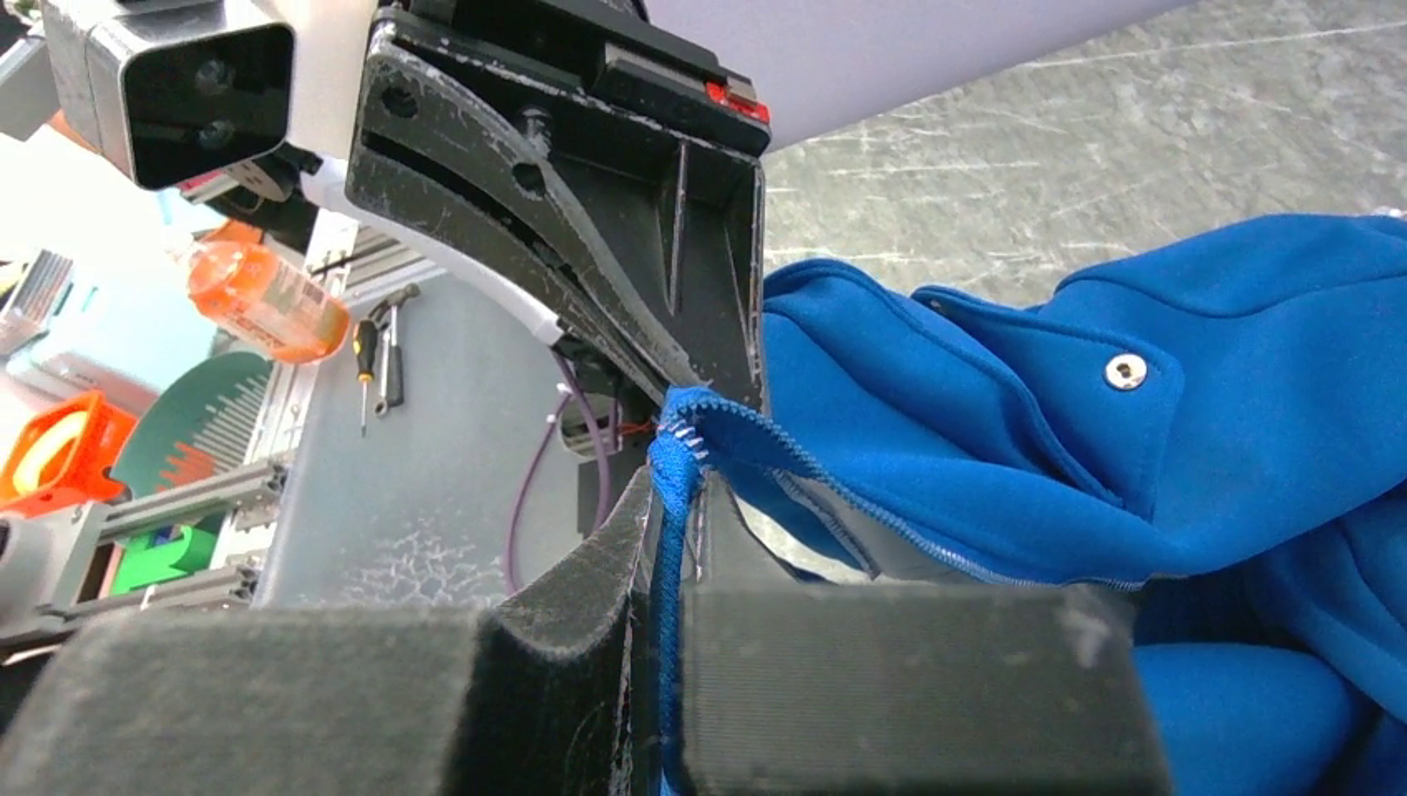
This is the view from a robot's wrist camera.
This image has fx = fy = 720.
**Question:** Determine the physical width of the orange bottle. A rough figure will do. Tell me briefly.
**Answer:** Somewhere near 98 mm.

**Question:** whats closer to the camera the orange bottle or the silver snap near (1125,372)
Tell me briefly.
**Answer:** It looks like the silver snap is nearer.

